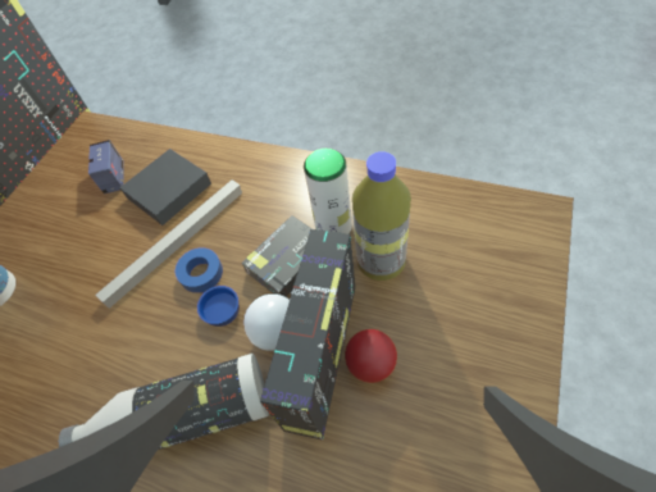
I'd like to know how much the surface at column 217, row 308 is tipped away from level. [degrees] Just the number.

0

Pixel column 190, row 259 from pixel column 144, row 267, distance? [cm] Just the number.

6.5

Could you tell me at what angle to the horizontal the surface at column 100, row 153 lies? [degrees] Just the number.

0

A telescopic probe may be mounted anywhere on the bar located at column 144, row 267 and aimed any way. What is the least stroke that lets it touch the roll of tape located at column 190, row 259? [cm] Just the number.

3.0

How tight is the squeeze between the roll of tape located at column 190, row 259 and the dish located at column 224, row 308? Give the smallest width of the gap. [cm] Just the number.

1.0

